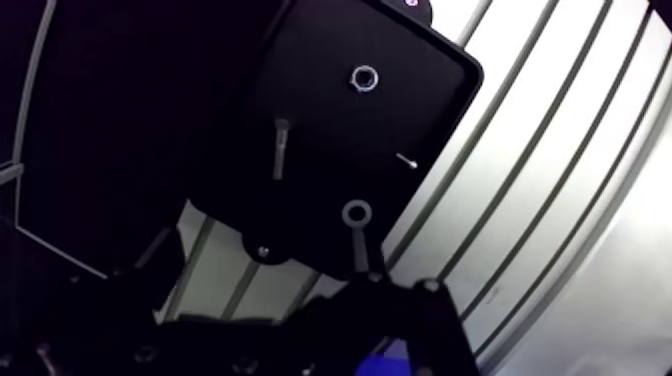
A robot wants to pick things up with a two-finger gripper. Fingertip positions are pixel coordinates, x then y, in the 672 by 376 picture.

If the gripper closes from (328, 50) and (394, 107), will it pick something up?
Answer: Yes

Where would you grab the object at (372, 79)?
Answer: [[351, 106], [371, 52]]

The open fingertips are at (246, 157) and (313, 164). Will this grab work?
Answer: Yes

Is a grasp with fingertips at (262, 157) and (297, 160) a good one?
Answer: Yes

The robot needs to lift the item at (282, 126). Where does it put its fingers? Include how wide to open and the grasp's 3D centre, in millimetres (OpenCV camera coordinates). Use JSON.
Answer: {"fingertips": [[260, 148], [300, 152]], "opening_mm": 29, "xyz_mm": [-38, -35, 279]}

